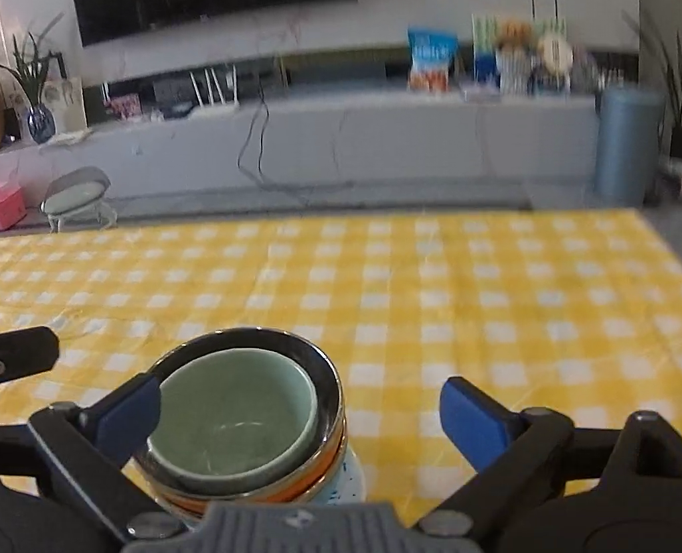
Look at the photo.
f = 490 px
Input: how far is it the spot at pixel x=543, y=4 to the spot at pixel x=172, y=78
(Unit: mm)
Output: About 1572 mm.
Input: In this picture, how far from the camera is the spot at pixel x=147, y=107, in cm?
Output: About 202.8 cm.
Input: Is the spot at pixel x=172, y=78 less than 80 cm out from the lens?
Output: Nope.
